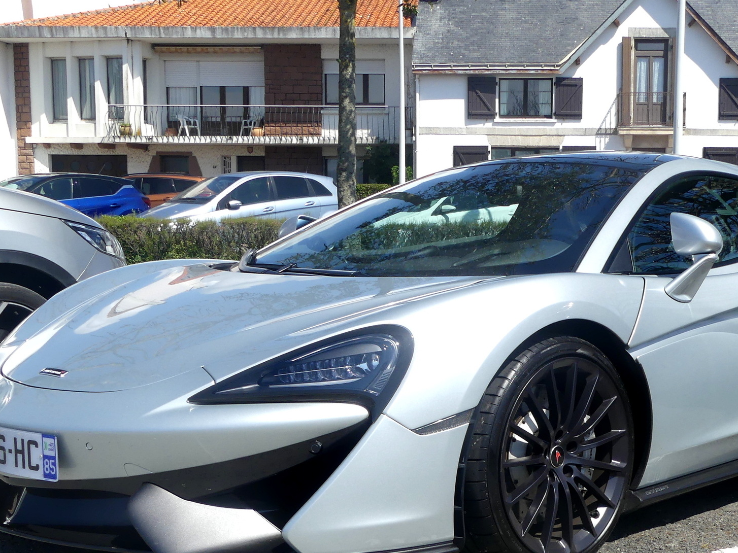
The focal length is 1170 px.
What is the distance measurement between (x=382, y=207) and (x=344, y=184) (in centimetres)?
1045

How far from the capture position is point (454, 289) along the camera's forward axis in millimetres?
3524

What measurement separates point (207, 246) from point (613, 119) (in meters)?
27.9

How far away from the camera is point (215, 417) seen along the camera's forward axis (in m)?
3.12

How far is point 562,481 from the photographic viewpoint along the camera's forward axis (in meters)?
3.46

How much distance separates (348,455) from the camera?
310 cm

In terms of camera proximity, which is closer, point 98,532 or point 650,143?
point 98,532

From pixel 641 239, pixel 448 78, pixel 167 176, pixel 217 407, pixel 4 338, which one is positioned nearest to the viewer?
pixel 217 407

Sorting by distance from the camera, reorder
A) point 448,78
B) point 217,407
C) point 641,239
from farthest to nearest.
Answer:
point 448,78
point 641,239
point 217,407

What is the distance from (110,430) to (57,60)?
39800 millimetres

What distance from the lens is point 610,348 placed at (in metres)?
3.66

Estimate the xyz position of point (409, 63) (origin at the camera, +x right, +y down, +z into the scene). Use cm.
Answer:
(142, -724, 4051)

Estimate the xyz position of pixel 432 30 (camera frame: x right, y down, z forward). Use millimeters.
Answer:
(2161, -8204, 39818)

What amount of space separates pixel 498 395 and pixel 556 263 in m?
0.64

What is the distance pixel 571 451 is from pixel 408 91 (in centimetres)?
3762

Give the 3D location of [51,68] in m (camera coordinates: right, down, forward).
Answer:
(-10.62, -6.95, 41.05)

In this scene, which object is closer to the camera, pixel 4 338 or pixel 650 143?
pixel 4 338

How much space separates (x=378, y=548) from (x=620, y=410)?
97 cm

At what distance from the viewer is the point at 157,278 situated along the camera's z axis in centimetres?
439

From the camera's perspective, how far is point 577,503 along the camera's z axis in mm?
3516

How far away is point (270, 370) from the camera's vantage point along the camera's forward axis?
322 cm

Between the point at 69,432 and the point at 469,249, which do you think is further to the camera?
the point at 469,249

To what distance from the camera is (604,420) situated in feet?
11.9
